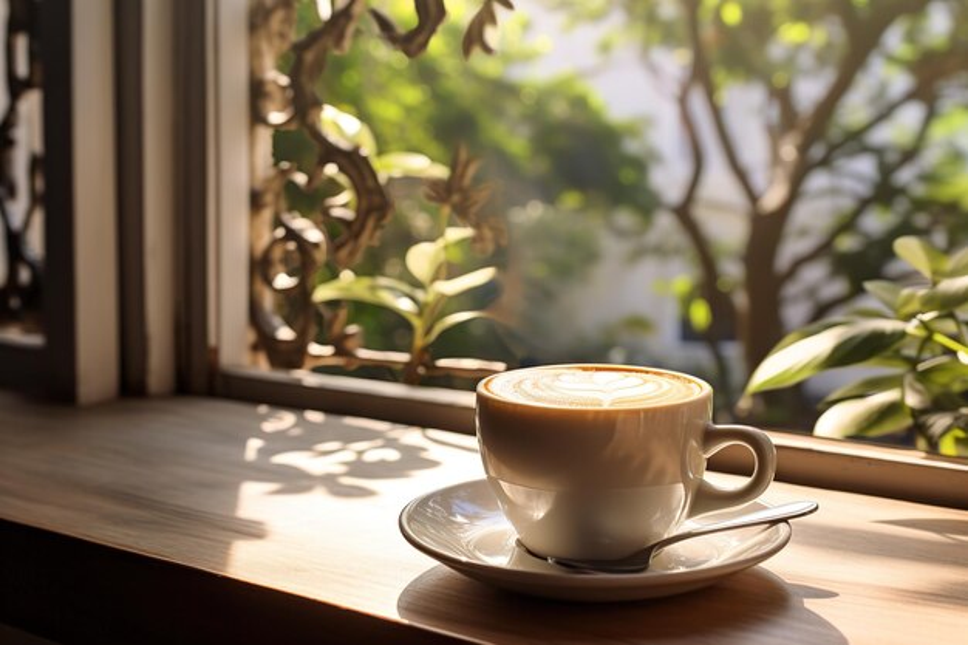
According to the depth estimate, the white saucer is 63.3cm from the camera.
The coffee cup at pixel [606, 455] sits 63.9cm from the camera.
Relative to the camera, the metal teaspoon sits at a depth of 65.9cm.
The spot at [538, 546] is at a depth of 66.9cm.
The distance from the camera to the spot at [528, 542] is 67.5cm.
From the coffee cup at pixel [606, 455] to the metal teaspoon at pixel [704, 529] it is 5.5cm.
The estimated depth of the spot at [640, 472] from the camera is 64.4cm.
